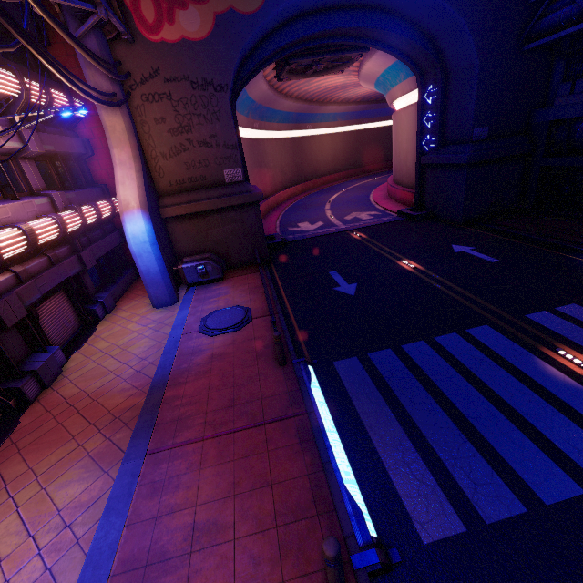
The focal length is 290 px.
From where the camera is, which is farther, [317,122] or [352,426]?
[317,122]

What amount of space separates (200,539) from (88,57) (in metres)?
13.0

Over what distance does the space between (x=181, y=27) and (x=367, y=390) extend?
16.4m

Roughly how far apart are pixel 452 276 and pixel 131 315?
46.4ft

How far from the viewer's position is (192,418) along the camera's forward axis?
23.5 feet

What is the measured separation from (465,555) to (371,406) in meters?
2.96

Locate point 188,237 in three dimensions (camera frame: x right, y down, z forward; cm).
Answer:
(-560, -293, 1578)

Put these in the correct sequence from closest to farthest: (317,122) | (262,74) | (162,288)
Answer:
(162,288) < (262,74) < (317,122)

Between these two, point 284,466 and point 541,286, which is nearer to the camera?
point 284,466

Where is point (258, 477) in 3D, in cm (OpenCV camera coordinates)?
(-64, 357, 559)

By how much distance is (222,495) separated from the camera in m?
5.40

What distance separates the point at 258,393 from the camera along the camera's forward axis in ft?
25.0

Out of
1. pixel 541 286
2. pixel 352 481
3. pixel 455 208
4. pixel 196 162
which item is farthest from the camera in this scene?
pixel 455 208

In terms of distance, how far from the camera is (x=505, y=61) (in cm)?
1555

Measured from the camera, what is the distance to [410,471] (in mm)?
5469

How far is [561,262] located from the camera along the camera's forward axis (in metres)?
12.0

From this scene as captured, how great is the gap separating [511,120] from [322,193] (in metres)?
25.7

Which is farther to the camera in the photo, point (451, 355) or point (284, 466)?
point (451, 355)

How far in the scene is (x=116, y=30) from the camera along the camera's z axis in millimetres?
11641

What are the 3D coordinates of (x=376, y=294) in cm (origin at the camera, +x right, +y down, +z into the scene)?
(347, 13, 1189)

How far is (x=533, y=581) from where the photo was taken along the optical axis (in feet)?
12.9

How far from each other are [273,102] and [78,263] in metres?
27.0

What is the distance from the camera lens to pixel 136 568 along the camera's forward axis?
180 inches
